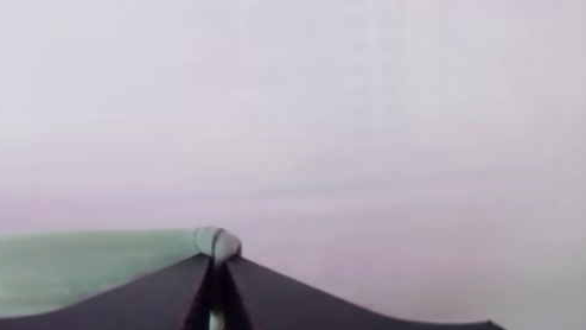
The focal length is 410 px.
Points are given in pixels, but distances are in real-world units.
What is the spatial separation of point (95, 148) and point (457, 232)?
0.389m

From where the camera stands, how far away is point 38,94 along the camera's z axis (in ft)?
1.106

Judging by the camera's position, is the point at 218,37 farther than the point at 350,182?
No

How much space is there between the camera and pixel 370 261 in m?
0.431

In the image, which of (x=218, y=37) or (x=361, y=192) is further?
(x=361, y=192)

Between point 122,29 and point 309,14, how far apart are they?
16.1 centimetres

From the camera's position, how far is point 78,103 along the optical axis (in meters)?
0.345

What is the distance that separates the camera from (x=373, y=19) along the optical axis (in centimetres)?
32.5

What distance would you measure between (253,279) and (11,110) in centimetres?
39.0

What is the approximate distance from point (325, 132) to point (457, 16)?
0.161m

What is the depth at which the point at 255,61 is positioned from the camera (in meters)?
0.336

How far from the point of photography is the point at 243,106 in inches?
13.90

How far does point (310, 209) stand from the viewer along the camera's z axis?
1.311ft

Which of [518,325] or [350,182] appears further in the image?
[518,325]

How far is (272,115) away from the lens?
358 mm

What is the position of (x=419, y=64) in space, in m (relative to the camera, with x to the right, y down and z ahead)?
(0.114, -0.087, 0.342)

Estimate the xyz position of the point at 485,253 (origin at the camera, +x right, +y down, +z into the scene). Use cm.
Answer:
(23.2, 10.3, 43.8)
